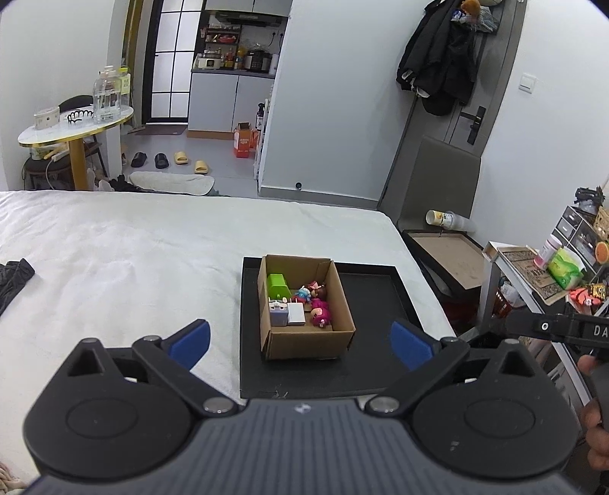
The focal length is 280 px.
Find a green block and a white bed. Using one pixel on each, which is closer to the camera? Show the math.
Green block: pixel (277, 285), depth ≈ 56.0 cm
White bed: pixel (125, 251), depth ≈ 62.3 cm
Compare the depths: 56.0 < 62.3
Closer: green block
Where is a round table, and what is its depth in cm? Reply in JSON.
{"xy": [76, 129], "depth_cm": 67.8}
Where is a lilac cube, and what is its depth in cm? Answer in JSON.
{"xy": [278, 312], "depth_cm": 51.8}
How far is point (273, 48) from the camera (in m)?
2.428
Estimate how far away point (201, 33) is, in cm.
219.0
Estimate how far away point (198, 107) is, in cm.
239.7
